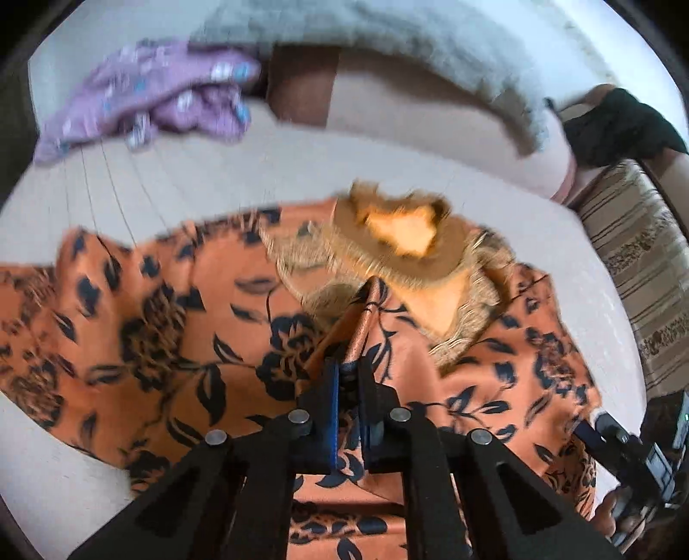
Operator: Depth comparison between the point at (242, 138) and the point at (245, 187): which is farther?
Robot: The point at (242, 138)
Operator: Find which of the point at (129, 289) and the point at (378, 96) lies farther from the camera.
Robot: The point at (378, 96)
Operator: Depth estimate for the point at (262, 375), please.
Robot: 16.0 cm
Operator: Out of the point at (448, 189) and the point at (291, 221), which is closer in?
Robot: The point at (291, 221)
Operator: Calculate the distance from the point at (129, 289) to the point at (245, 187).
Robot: 15.4 cm
